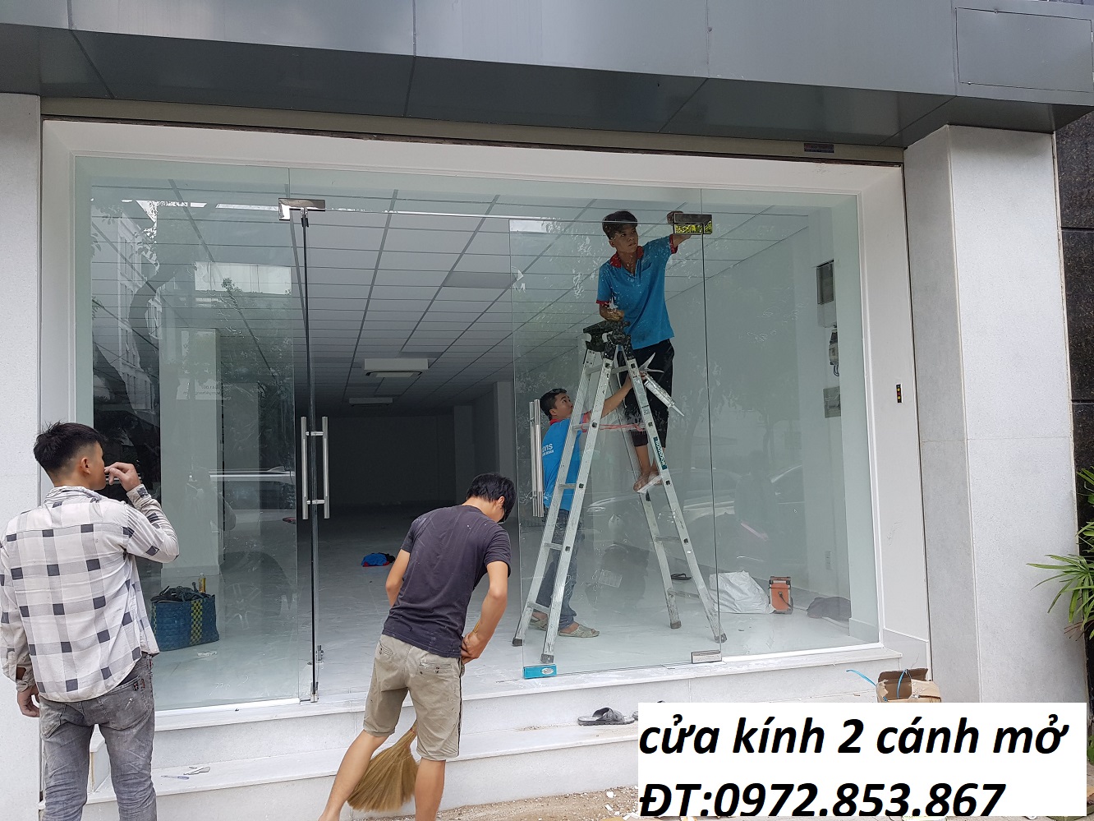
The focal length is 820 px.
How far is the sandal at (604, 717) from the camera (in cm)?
384.0
